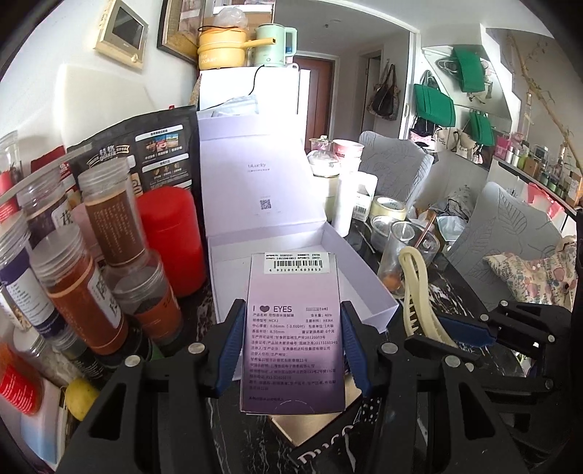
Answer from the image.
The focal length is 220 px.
1. Work out how far the surface at 312,222 is from the camera's viewpoint.
41.1 cm
2. Would you say the surface at 345,256 is behind the surface at 365,241, depth-wise, from the camera's view? True or false?
False
3. I need to know: is the surface at 196,354 nearer the camera than the surface at 124,315 is? True or false?
True
4. Is the surface at 324,102 out past 460 cm from the camera? True or false?
False
5. Camera-to-surface at 248,222 range?
37.8 cm
6. Find the real distance, not the image one, between the surface at 345,256 and the surface at 248,222.
17.6 cm
